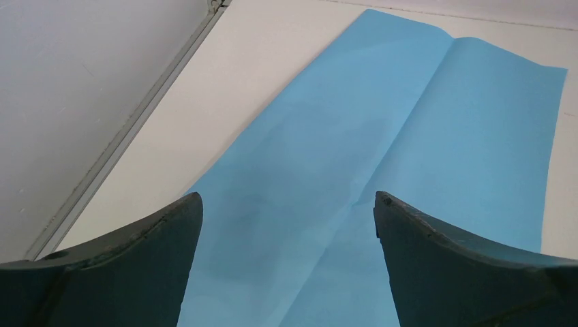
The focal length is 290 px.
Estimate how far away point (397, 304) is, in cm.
11.9
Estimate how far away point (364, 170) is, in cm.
28.4
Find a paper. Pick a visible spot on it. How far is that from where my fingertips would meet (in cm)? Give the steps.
Where the fingertips would meet: pixel (287, 199), depth ≈ 14.9 cm
Paper: pixel (414, 116), depth ≈ 32.6 cm
Ahead = object depth - fingertip depth = 32.6 - 14.9 = 17.7 cm
Right of the fingertips ≈ 14.0 cm
Down from the fingertips ≈ -7.2 cm
Total distance = sqrt(ahead^2 + right^2 + down^2) = sqrt(17.7^2 + 14.0^2 + (-7.2)^2) = 23.7 cm
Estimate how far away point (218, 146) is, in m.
0.30
